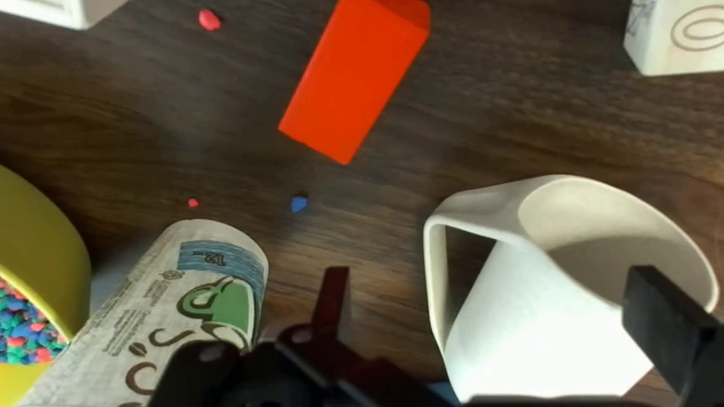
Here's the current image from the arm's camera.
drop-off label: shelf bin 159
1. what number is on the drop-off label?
bin 159
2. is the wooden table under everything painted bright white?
no, the table is dark brown wood grain.
3. I'd like to know which is nearer the camera: the point near <694, 28> or the surface at <506, 338>.
The point near <694, 28> is nearer.
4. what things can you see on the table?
white mug, printed paper cup, red block, yellow container of colorful bits, white blocks, a few loose bits
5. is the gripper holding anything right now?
doesn't look like it's gripping anything
6. How long would a straight line from the surface at <678, 188> to the yellow bowl near <7, 192> be?
Roughly 29.4 cm.
7. How far is the red block near <358, 66> from where the picture was taken?
Around 16.9 cm.
